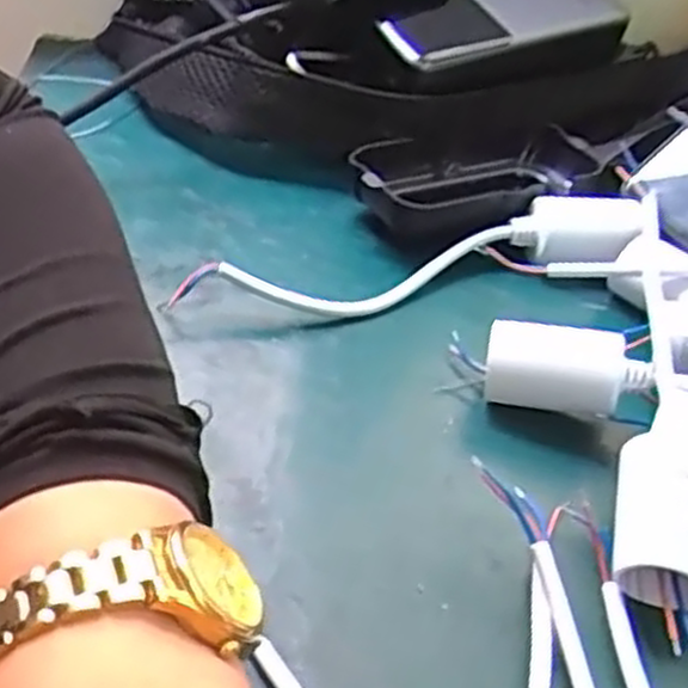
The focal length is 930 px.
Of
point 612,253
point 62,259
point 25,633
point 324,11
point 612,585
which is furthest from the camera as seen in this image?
point 324,11

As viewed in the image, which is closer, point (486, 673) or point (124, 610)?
point (124, 610)

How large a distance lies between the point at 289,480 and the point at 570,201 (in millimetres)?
179

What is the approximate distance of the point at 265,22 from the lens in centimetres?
41.7

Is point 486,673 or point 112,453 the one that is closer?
point 112,453

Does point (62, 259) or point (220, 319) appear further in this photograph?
point (220, 319)

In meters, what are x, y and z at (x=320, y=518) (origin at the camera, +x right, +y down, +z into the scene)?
(-0.007, 0.051, 0.272)

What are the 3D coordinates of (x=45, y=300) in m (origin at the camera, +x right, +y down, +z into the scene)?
(-0.074, -0.011, 0.228)

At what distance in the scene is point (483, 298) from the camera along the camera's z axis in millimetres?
371

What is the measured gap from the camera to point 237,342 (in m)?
0.331

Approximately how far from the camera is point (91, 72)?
485 millimetres

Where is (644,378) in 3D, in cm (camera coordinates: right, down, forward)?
(9.6, 1.1, 30.0)

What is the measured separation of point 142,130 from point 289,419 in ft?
0.665

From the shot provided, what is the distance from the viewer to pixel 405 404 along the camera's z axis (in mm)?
314

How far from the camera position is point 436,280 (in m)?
0.367

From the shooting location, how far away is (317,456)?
0.957ft

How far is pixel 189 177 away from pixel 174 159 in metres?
0.019

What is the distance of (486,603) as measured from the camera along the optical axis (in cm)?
25.8

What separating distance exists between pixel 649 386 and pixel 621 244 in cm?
8.1

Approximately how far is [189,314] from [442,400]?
9.6 centimetres

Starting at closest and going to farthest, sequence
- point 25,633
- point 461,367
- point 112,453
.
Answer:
point 25,633, point 112,453, point 461,367

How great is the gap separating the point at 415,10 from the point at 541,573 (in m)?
0.272

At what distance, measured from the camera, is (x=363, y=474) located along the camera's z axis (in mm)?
290
